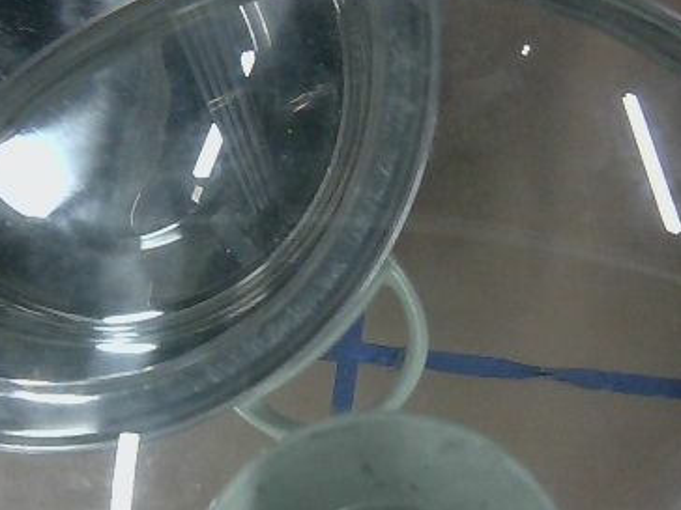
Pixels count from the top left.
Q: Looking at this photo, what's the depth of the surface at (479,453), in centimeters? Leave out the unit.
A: 15
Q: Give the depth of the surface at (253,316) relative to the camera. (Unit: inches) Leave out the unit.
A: 11
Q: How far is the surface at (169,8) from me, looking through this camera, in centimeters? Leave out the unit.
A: 18
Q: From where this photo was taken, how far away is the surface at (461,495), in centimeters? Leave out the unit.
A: 15
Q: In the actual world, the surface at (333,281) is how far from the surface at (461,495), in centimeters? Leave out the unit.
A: 13
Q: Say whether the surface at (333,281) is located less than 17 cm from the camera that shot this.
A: no
